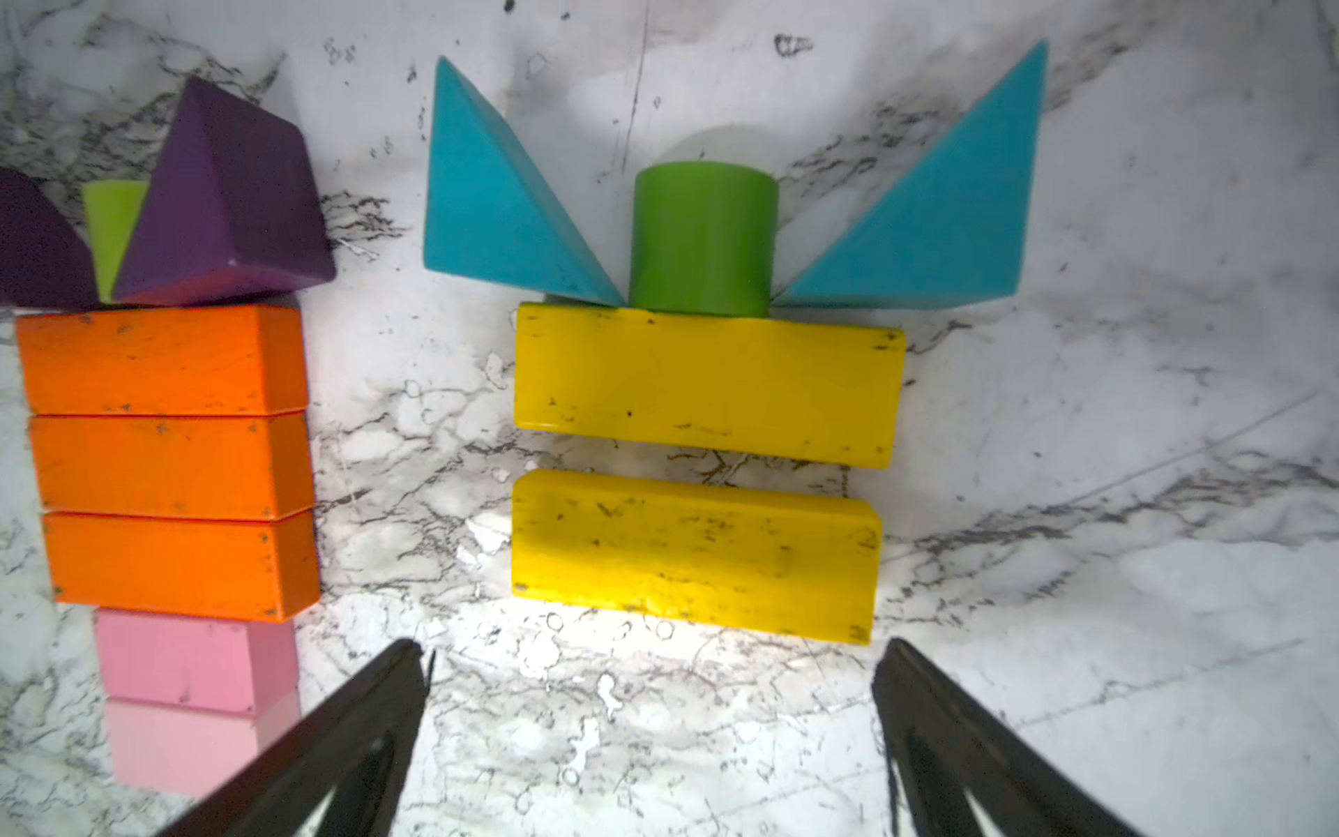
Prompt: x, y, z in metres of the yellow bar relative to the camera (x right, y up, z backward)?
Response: (0.013, 0.005, -0.109)

